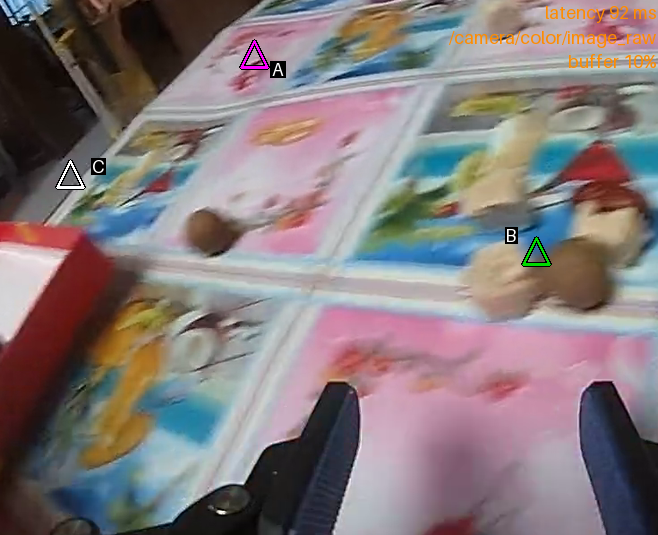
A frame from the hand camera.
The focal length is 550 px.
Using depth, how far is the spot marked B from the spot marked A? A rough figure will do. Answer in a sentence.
That's roughly 366 mm.
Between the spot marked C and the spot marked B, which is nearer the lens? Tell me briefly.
The spot marked B.
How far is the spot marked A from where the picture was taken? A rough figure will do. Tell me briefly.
Depth: 466 mm.
